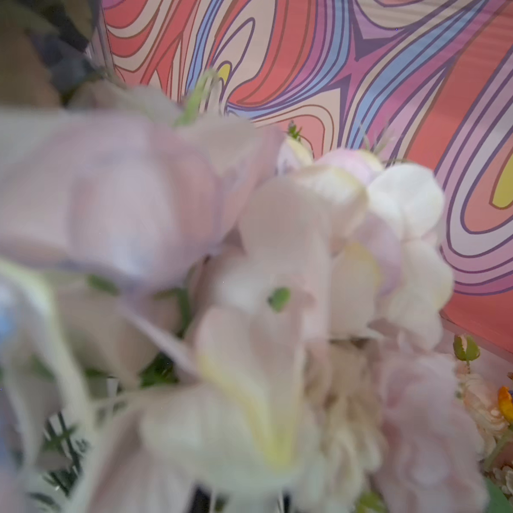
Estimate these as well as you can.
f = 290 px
Question: Would moving the gripper 5 inches in its pointing direction leave it still before the leaf at (x=495, y=490)? (yes/no)
Answer: no

Question: What's the horizontal offset of the leaf at (x=495, y=490) from the tool tip in this view? Use a full sentence.
Answer: The TCP must translate sideways to align with the leaf at (x=495, y=490), by 7.8 inches to the right.

Question: What advance is still needed to bring the fingertips level with the stem at (x=504, y=440)? Use a full sentence.
Answer: The forward distance from the fingertips along the gripper's pointing direction to the stem at (x=504, y=440) is 3.7 inches.

Question: Calculate the end-effector-frame translation, excluding approach, that aligns the gripper with the stem at (x=504, y=440). Use a full sentence.
Answer: The end effector points straight at the stem at (x=504, y=440) after shifting 9.1 inches to the right and 6.5 inches down.

